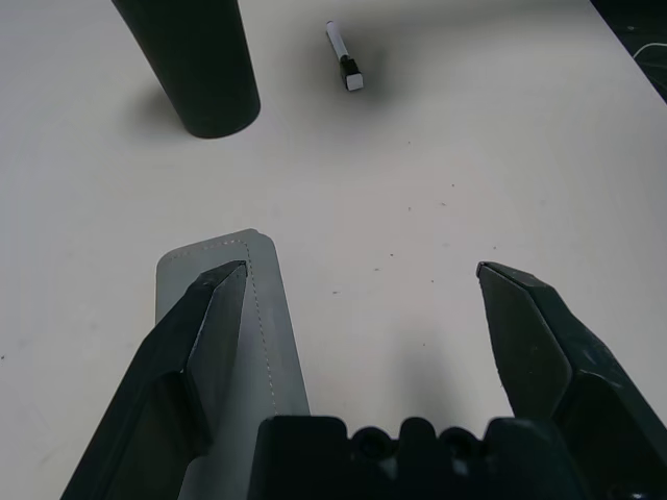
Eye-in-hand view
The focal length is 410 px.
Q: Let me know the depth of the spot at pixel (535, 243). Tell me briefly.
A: About 20.1cm from the camera.
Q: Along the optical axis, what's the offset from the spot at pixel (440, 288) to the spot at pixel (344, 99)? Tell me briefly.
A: The spot at pixel (344, 99) is farther by 11.0cm.
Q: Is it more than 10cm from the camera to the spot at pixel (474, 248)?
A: yes
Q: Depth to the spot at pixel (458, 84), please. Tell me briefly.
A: 29.4cm, roughly.
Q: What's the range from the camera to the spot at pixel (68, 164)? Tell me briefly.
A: That's 30.1cm.
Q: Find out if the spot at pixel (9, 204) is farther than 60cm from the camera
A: no
